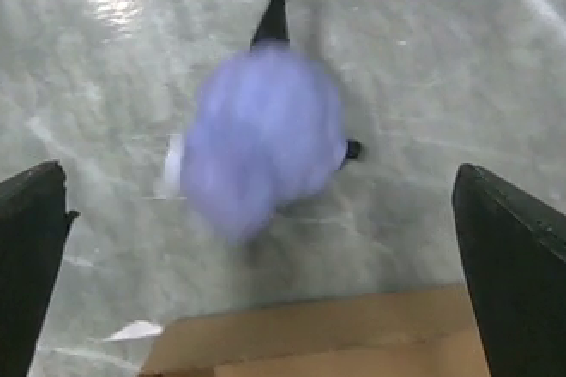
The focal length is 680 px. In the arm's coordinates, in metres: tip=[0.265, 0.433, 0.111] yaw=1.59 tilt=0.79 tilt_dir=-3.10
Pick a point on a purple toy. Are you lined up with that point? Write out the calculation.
Purple toy: at (263, 144)
Where the gripper would land if lowered vertically: (268, 152)
Error right in the image ≈ -0.001 m
Error up in the image ≈ 0.002 m
Image right, in the arm's axes = (cos(yaw), sin(yaw)) = (cos(1.59), sin(1.59)) = (-0.019, 1.000)
Image up, in the arm's axes = (-sin(yaw), cos(yaw)) = (-1.000, -0.019)
Move = error right · image right + error up · image up = -0.001 · (-0.019, 1.000) + 0.002 · (-1.000, -0.019) = (-0.002, -0.001) m
Target = tip + move = (0.265, 0.433) + (-0.002, -0.001) = (0.263, 0.432) m
Distance to move = √((-0.002)² + (-0.001)²) = 0.002 m
Lined up (within 0.02 m)? 0.002 < 0.02, so yes
